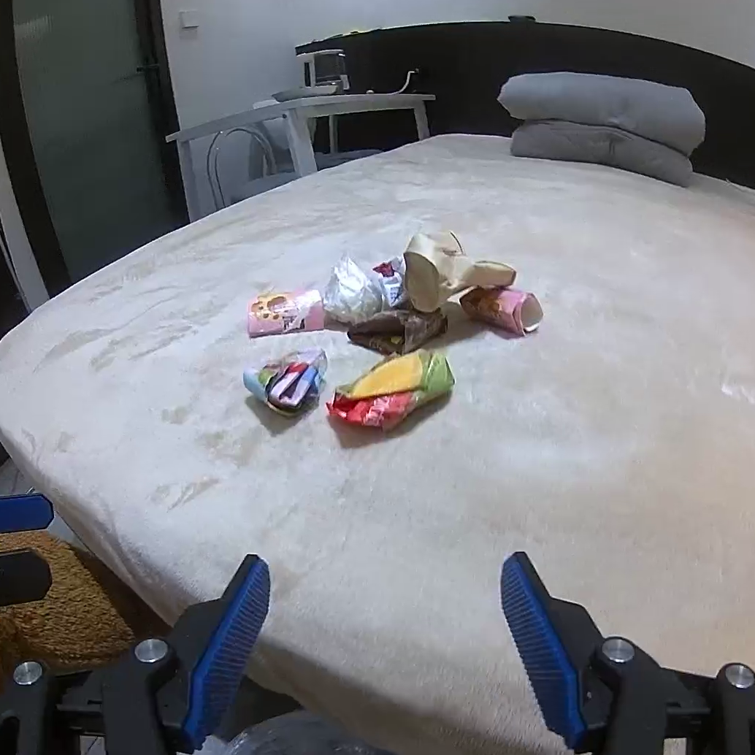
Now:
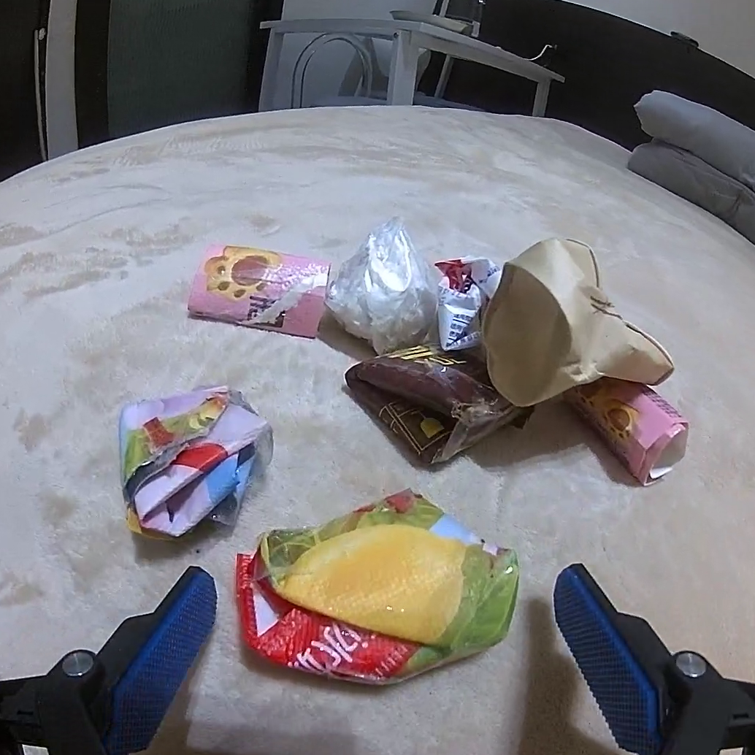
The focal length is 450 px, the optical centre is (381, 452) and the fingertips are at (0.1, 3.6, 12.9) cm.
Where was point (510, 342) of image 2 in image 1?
[418, 288]
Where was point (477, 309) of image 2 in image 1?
[400, 282]
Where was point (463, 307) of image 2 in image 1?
[393, 283]
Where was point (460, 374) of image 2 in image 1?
[402, 311]
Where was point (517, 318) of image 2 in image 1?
[417, 276]
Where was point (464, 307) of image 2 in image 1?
[394, 283]
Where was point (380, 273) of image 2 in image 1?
[346, 284]
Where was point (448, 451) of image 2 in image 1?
[407, 346]
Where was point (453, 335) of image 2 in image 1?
[393, 298]
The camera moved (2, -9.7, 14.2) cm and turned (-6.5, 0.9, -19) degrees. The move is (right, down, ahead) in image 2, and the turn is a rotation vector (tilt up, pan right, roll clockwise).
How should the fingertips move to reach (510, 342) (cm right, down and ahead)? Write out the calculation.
In image 1: (418, 288)
Lens distortion: too large to triangulate
Estimated depth ~ 14.2 cm
Right of the camera ~ 4.3 cm
Down from the camera ~ -3.7 cm
Offset = (right, down, depth) - fingertips = (4.3, -3.7, 14.2) - (0.1, 3.6, 12.9) = (4.2, -7.3, 1.3) cm
Between the fingers? no
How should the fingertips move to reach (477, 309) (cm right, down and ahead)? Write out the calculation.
In image 1: (400, 282)
Lens distortion: too large to triangulate
Estimated depth ~ 16.6 cm
Right of the camera ~ 3.8 cm
Down from the camera ~ -5.5 cm
Offset = (right, down, depth) - fingertips = (3.8, -5.5, 16.6) - (0.1, 3.6, 12.9) = (3.7, -9.1, 3.7) cm
Between the fingers? no
